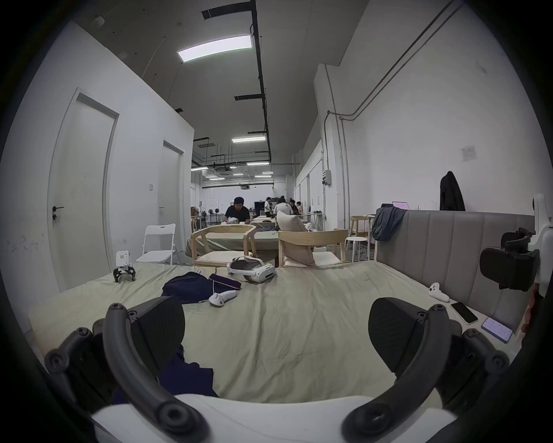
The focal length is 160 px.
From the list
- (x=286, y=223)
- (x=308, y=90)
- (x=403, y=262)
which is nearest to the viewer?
(x=403, y=262)

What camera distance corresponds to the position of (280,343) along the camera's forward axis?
390 mm

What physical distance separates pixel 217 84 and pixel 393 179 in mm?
5615

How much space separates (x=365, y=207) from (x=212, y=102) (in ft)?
20.103

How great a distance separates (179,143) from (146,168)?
4.029 ft

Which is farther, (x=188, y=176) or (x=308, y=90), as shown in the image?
(x=308, y=90)

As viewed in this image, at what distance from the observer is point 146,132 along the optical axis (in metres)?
1.823

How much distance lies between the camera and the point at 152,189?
220.5cm

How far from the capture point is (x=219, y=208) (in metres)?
6.994

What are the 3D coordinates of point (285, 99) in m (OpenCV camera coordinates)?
(0.315, -4.460, 4.873)

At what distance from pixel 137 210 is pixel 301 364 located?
268.7cm

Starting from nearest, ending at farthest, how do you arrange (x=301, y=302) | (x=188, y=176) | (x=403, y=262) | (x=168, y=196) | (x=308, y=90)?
(x=301, y=302) < (x=403, y=262) < (x=168, y=196) < (x=188, y=176) < (x=308, y=90)

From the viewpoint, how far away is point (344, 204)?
3.631 metres

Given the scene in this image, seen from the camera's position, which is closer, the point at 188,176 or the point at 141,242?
the point at 141,242

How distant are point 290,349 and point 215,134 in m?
8.438

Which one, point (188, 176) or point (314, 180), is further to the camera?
point (314, 180)

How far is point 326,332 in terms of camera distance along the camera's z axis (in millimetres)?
424

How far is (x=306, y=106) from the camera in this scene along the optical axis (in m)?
5.219

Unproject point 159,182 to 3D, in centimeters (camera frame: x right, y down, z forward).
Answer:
(-216.4, -73.8, 246.2)

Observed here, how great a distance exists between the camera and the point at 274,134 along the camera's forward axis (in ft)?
23.038

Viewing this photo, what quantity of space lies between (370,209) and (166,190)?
4.258m

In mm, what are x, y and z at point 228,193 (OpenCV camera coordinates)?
(-2150, -1269, 7018)

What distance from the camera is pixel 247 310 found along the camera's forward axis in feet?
1.851
